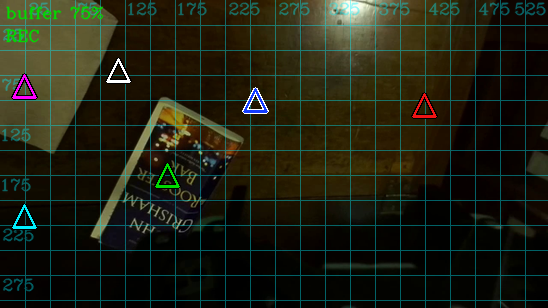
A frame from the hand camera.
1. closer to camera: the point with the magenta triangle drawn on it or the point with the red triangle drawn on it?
The point with the magenta triangle drawn on it.
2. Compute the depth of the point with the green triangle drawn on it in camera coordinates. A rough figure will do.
Around 370 mm.
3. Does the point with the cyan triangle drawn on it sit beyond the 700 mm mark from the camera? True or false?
False.
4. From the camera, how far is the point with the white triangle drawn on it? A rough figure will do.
Around 347 mm.
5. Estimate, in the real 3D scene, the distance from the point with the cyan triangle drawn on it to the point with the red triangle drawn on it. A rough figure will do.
Around 536 mm.
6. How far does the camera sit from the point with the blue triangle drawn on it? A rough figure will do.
Around 390 mm.
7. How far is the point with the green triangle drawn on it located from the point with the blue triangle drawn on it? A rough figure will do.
Around 139 mm.
